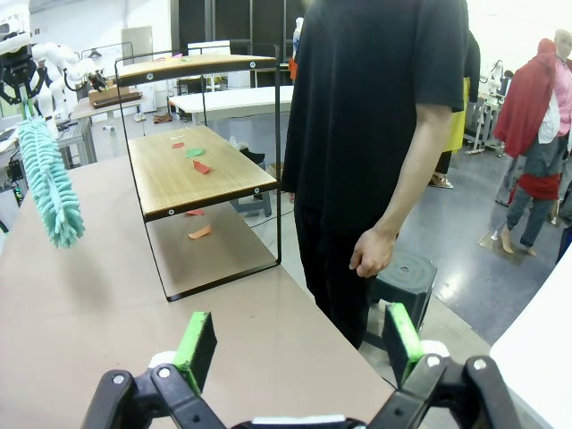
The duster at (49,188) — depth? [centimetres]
about 39.3 cm
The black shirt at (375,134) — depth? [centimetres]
about 56.6 cm
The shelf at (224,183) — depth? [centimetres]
about 47.9 cm
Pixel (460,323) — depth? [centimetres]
about 141.3 cm
